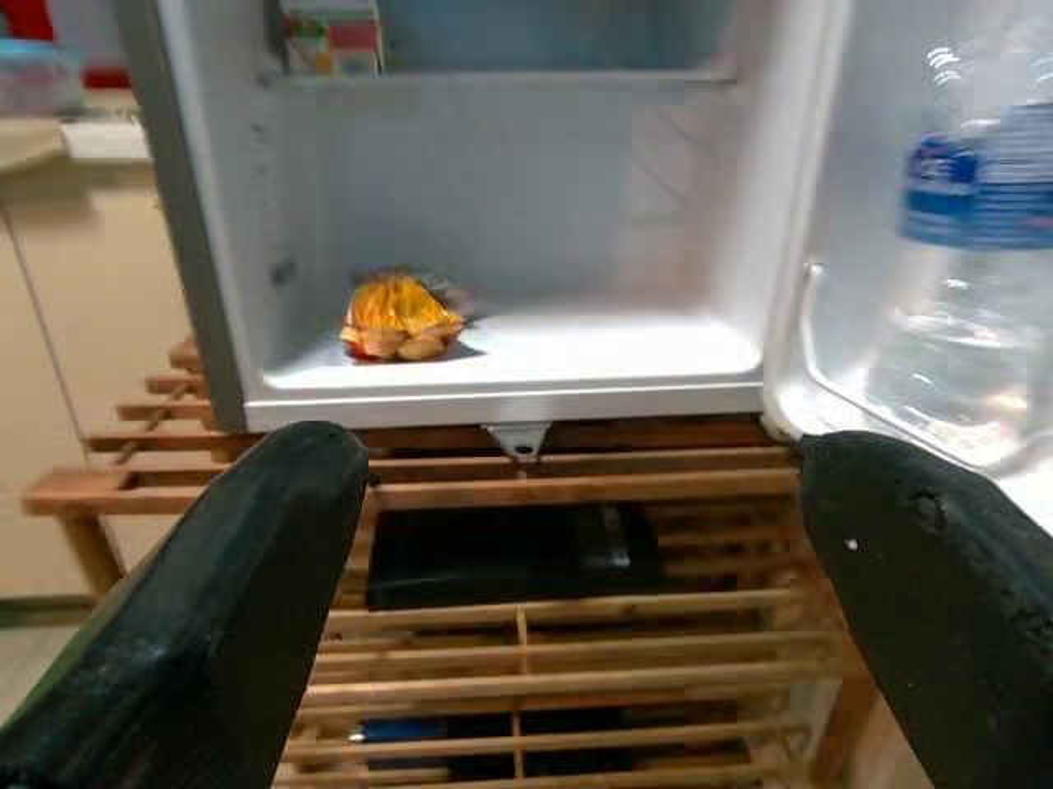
how far the yellow-orange packet at (397,318) from the blue label at (974,194)
Measure in mm. Roughly is fine. Tell me briefly. About 333 millimeters.
need width of the yellow-orange packet at (397,318)
Measure in mm. Roughly is fine. Tell me briefly. Close to 82 millimeters.
How far is the small carton at (331,33) from where the picture was taken in mm? Roughly is fine. Answer in a sentence. The camera is 458 millimeters from the small carton at (331,33).
Camera-wise, the yellow-orange packet at (397,318) or the blue label at (974,194), which is closer? Answer in a sentence. That would be the blue label.
